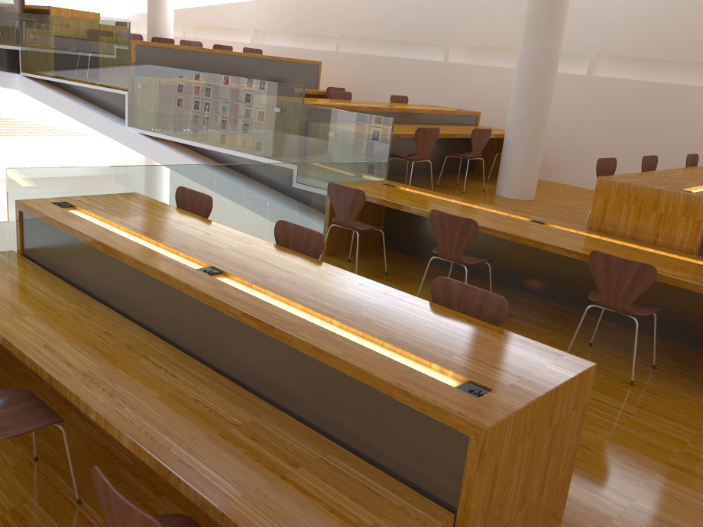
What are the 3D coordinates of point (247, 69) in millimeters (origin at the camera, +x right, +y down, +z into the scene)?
(-1450, -2706, 9468)

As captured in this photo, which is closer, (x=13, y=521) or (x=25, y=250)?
(x=13, y=521)

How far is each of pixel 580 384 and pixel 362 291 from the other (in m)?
1.01

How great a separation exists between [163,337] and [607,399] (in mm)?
2299

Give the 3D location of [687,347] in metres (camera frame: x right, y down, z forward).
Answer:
(2.23, 0.56, 4.45)

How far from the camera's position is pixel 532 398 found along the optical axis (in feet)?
6.99

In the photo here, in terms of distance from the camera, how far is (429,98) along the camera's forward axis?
1008cm

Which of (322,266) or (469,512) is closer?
(469,512)

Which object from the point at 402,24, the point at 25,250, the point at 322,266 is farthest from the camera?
the point at 402,24

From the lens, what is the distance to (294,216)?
18.0 feet

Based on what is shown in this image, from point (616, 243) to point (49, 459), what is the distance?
359cm

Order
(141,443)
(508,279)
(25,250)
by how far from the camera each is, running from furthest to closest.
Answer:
1. (508,279)
2. (25,250)
3. (141,443)

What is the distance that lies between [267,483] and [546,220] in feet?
11.7

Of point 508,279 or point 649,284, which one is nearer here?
point 649,284

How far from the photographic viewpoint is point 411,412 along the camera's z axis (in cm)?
211

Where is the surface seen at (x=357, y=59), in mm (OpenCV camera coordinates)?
(94, -3291, 10921)

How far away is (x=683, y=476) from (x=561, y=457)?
2.80ft

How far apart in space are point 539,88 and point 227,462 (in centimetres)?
583

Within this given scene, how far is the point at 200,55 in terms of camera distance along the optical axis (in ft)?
29.1

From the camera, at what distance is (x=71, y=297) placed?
3.41 m

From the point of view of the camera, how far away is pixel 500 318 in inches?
111

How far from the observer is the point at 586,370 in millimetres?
2392

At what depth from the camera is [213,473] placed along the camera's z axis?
6.92ft
